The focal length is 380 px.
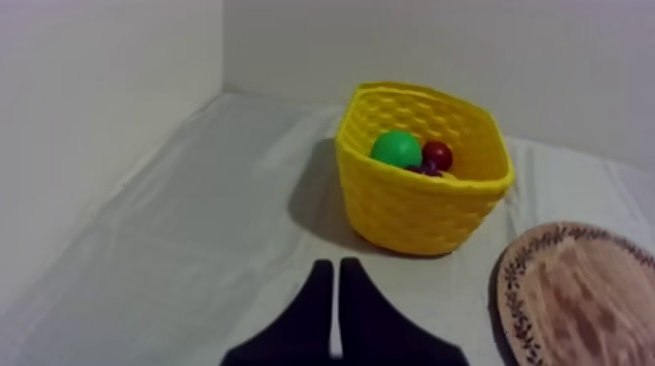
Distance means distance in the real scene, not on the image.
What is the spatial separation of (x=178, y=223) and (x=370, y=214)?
22.8cm

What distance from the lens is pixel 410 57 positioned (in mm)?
643

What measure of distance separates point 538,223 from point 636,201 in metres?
0.278

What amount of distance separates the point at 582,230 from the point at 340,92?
1.604 ft

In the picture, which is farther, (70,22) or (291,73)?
(291,73)

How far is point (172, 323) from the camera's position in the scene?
315 mm

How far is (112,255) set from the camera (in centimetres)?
37.6

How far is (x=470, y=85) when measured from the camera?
64.0 centimetres

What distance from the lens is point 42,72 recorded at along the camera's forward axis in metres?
0.297

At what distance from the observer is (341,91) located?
0.704 meters

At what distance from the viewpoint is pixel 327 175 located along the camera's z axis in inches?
20.48

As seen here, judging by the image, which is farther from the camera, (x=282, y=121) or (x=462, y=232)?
(x=282, y=121)

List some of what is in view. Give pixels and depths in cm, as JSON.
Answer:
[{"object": "green toy fruit", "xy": [395, 149], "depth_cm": 45.5}, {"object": "small red fruit", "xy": [438, 154], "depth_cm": 51.1}]

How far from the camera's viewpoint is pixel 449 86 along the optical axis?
0.651 metres

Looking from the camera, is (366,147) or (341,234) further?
(366,147)

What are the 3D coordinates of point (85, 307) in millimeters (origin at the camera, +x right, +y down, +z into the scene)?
(-248, 124, 314)

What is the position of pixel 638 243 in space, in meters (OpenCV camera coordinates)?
(0.472, 0.087, 0.421)
